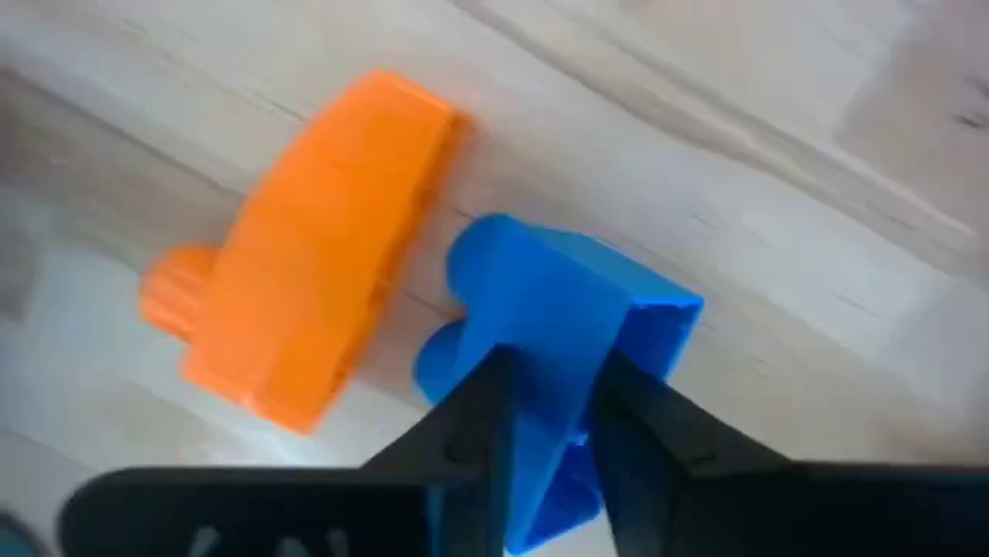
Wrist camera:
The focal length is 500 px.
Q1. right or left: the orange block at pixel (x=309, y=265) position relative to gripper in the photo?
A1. left

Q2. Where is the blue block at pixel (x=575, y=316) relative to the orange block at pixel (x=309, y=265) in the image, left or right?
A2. right

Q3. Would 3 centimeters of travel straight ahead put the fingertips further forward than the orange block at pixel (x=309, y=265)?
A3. Yes

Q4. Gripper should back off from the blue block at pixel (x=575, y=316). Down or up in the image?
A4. down

